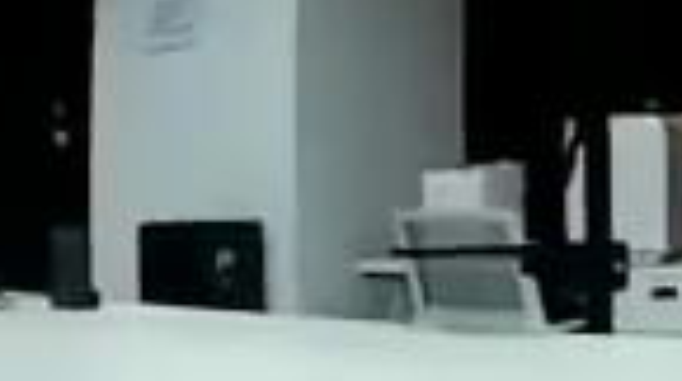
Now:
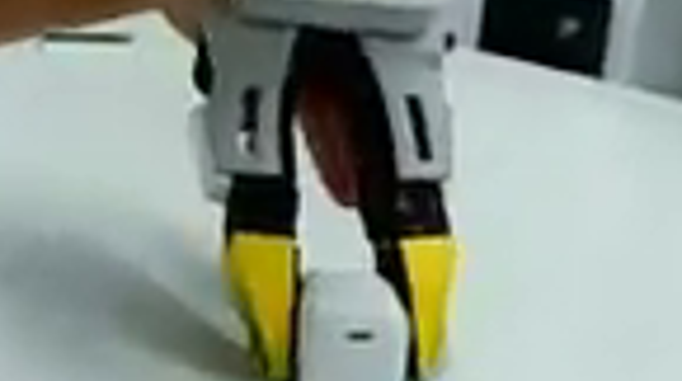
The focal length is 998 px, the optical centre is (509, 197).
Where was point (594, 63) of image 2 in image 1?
[254, 293]
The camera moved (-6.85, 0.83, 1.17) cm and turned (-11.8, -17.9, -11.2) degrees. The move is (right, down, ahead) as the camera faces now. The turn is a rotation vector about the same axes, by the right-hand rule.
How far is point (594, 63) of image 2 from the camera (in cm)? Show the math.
In image 1: (254, 293)
Lens distortion: too large to triangulate
Depth ~ 311.0 cm
